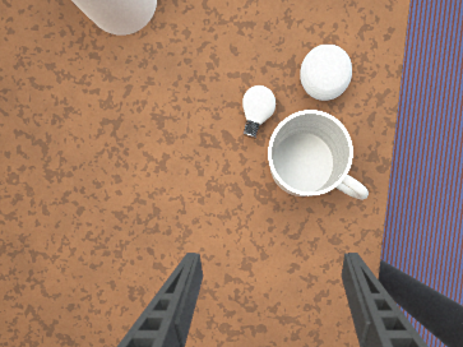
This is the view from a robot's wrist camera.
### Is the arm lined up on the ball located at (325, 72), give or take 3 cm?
Nope.

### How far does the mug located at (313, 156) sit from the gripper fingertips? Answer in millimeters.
About 268 mm.

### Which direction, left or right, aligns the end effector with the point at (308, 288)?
Right.

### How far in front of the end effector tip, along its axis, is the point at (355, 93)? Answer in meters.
About 0.298 m.

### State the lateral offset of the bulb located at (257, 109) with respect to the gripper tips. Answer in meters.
Left 0.017 m.

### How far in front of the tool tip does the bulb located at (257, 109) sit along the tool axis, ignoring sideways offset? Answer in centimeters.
About 25.5 cm.

